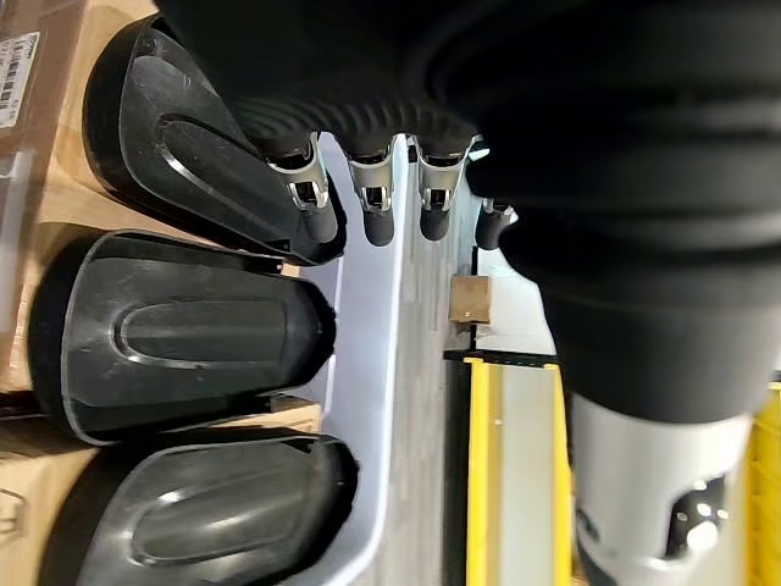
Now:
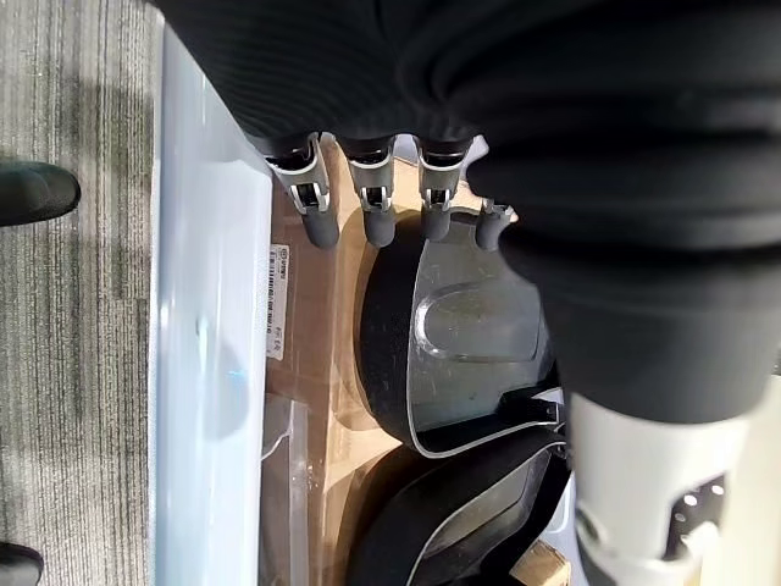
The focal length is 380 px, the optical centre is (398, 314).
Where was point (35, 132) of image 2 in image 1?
out of view
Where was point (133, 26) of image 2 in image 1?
out of view
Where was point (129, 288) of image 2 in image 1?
out of view
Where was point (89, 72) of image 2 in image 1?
out of view
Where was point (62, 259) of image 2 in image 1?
out of view
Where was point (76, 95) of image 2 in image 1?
out of view
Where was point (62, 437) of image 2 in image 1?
out of view
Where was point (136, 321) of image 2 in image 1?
out of view
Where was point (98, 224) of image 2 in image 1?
out of view
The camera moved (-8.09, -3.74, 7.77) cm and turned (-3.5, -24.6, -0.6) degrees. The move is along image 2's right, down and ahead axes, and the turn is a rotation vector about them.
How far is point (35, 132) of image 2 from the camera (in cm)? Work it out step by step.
Match in image 1: out of view, so can't triangulate
Depth ~ 50.5 cm
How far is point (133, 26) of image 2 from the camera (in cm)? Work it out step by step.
Match in image 1: out of view, so can't triangulate
Depth ~ 56.0 cm
